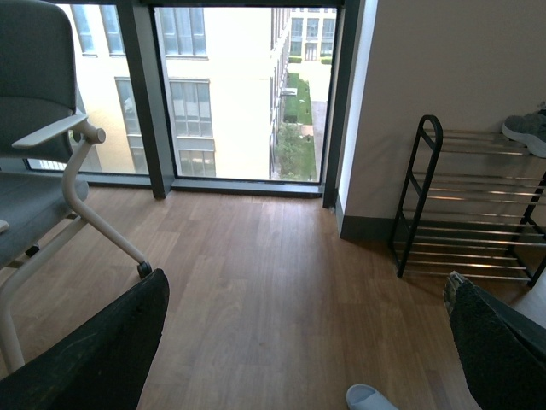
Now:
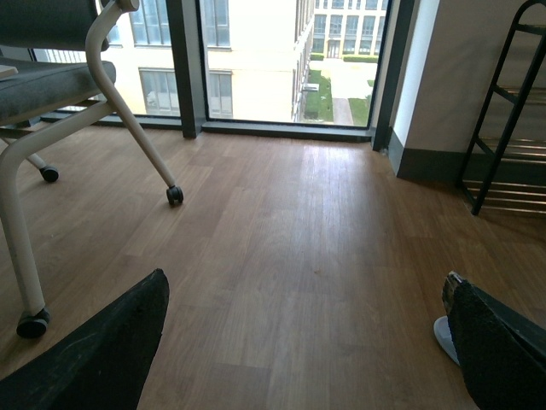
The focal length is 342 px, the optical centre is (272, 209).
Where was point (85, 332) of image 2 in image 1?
on the gripper
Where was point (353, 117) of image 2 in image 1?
hidden
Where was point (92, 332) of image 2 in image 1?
on the gripper
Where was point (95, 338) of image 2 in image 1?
on the gripper
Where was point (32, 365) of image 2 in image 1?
on the gripper
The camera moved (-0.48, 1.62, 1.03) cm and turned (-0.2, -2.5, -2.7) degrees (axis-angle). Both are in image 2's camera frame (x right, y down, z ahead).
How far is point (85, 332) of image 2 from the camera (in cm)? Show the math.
Match in image 1: it moves with the camera, so can't triangulate
Depth ≈ 7.1 cm
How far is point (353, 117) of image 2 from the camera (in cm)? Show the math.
Match in image 1: hidden, so can't triangulate
Depth ≈ 158.0 cm
